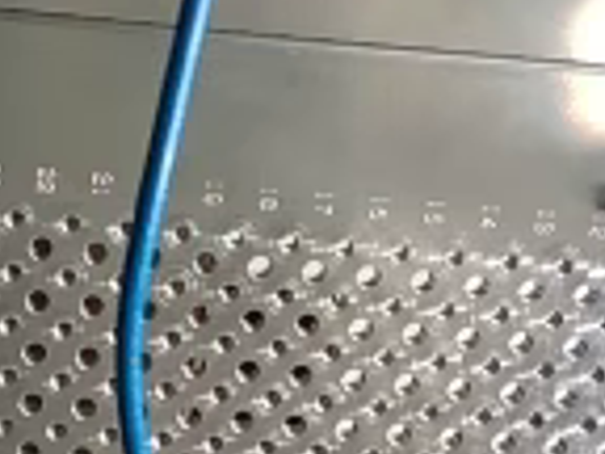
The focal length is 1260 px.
**How far is the point at (132, 132) from where the picture was taken?
1: 72.0 cm
2: 44.5 cm**
2

**What's the range from the camera to the point at (182, 279)?
1: 96.9 cm
2: 45.8 cm**
2

**How much distance separates the camera from the point at (27, 56)?
1: 16.1 cm
2: 43.6 cm
3: 26.5 cm
4: 71.6 cm**
2

**how far between the point at (577, 111) and the point at (27, 56)
1: 10.9 cm
2: 6.2 cm
3: 3.5 cm
4: 19.2 cm**
4

**Length of the straight line joining the point at (182, 279) and the point at (418, 435)?
1: 10.8 cm
2: 6.0 cm
3: 19.6 cm**
1

